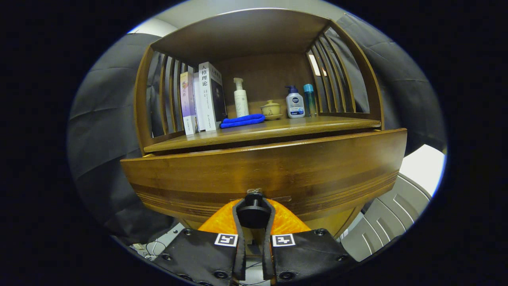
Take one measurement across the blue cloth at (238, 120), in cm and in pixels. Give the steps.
Physical span: about 13.4 cm
Opposite edges: (220, 123), (264, 117)
Span in pixels = sqrt((264 - 220)^2 + (123 - 117)^2) = 44 px
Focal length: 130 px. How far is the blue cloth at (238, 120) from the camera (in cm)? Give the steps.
Depth = focal length * physical span / span in pixels = 130 * 13.4 / 44 = 39.6 cm
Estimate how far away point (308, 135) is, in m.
0.20
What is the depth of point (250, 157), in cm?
13.5
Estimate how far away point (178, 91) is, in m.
0.35
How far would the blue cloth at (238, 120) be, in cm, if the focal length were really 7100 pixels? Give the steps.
Depth = focal length * physical span / span in pixels = 7100 * 13.4 / 44 = 2162.3 cm
